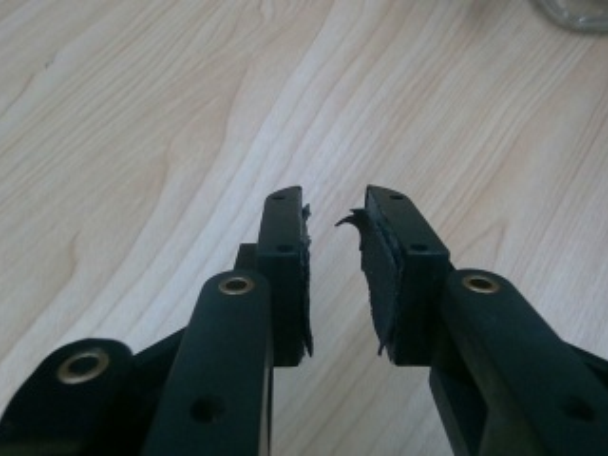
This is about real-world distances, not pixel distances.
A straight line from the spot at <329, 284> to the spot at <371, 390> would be 4 cm long.
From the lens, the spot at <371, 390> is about 13 cm away.
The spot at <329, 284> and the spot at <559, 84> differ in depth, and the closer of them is the spot at <329, 284>.
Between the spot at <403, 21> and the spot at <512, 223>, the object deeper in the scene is the spot at <403, 21>.
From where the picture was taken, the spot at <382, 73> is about 19 cm away.
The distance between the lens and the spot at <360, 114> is 18 cm.
